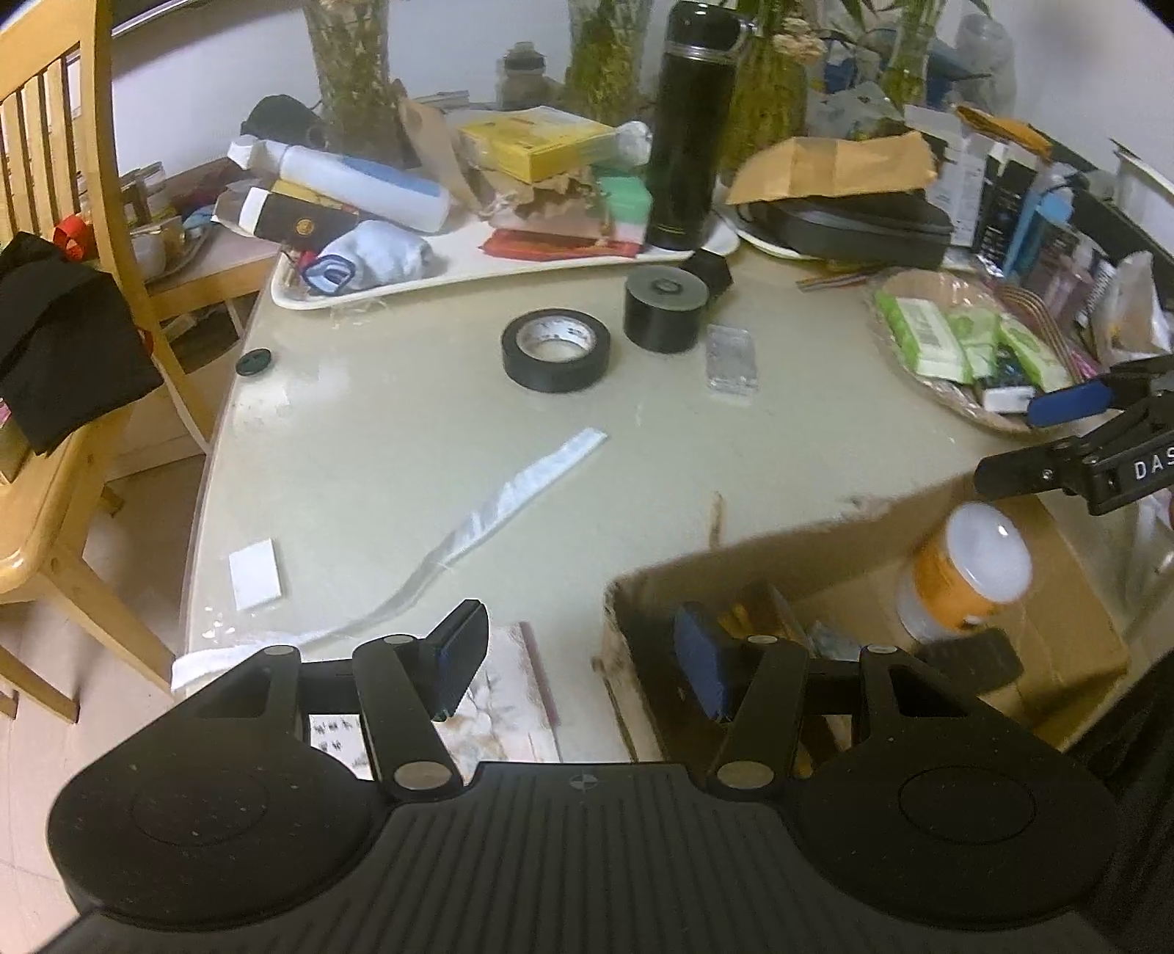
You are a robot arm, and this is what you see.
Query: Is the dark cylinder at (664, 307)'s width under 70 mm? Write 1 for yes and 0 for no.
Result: 1
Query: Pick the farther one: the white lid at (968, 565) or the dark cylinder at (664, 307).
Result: The dark cylinder
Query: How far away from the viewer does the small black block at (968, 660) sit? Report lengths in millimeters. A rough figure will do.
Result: 208 mm
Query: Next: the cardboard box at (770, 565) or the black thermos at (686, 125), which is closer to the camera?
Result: The cardboard box
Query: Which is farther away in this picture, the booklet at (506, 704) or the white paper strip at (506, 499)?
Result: The white paper strip
